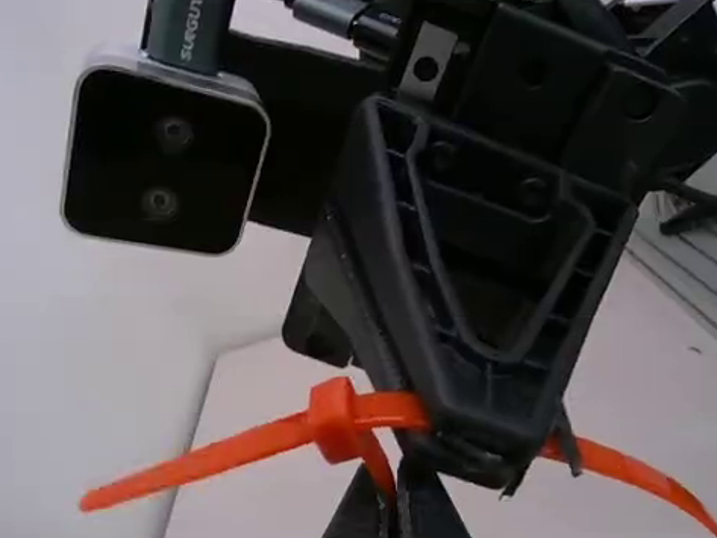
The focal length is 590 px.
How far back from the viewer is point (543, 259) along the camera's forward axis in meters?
0.13

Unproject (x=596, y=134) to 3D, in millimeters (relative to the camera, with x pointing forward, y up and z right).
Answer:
(130, 30, 53)

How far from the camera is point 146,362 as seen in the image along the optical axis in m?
0.80

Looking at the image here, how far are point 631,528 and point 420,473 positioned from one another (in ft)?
1.66

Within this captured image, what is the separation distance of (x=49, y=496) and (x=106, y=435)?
116 mm

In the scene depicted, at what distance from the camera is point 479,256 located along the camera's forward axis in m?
0.13

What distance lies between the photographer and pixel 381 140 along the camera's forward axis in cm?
11.6

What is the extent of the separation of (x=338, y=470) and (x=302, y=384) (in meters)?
0.20

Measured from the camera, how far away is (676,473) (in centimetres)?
52.6

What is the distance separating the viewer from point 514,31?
137 millimetres

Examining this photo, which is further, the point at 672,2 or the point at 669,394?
the point at 669,394

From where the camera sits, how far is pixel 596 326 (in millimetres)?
758

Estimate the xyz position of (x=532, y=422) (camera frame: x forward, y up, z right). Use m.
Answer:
(0.076, -0.020, 0.023)

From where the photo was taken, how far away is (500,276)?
0.427 ft

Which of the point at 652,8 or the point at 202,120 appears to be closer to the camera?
the point at 202,120

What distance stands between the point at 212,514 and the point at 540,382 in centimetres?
68.7

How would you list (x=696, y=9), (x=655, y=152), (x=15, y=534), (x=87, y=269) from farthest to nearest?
(x=87, y=269) → (x=15, y=534) → (x=696, y=9) → (x=655, y=152)

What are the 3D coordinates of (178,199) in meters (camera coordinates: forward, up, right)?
(0.148, 0.017, -0.044)

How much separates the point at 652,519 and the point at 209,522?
467 mm

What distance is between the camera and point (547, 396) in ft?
0.27

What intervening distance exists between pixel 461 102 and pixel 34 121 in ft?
2.37

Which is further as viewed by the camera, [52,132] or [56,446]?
[52,132]

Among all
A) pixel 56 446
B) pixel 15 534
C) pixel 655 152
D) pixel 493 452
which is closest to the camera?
pixel 493 452
